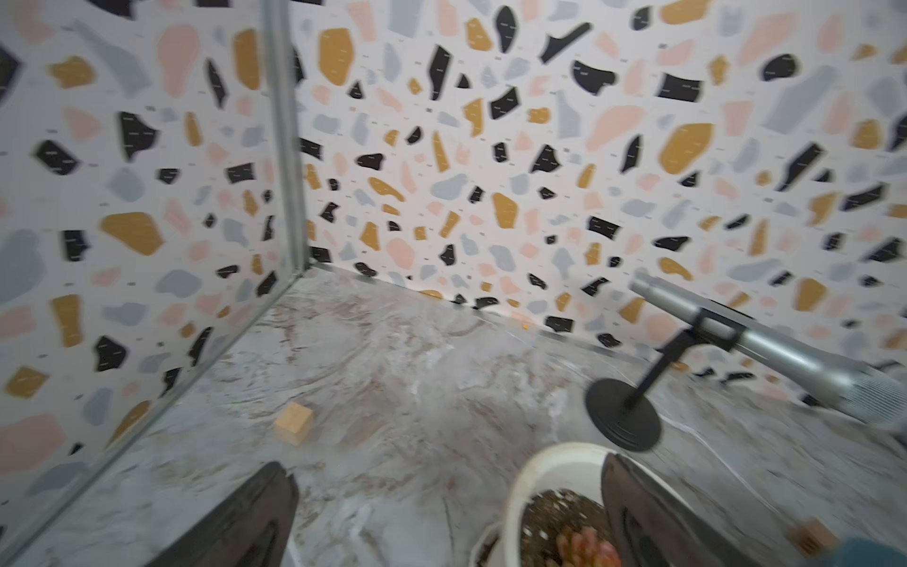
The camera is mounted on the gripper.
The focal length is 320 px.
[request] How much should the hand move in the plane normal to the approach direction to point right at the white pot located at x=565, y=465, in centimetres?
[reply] right by 9.6 / down by 14.5
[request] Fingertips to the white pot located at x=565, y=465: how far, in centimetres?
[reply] 20.6
